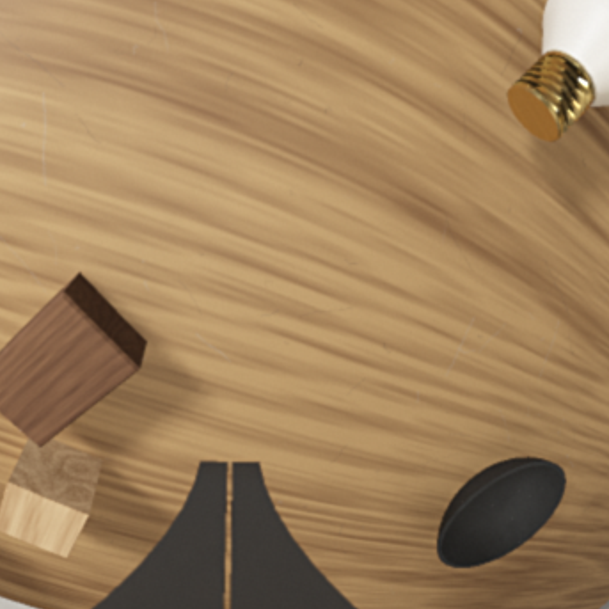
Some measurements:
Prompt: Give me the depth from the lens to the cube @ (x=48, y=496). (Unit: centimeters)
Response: ~15.2 cm

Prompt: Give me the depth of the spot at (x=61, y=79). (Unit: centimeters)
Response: ~13.0 cm

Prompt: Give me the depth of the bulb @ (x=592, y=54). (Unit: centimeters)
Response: ~12.2 cm

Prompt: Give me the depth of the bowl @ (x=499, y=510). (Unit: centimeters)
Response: ~26.0 cm

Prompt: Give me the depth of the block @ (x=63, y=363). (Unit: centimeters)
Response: ~14.4 cm

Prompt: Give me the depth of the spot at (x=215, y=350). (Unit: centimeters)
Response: ~18.1 cm

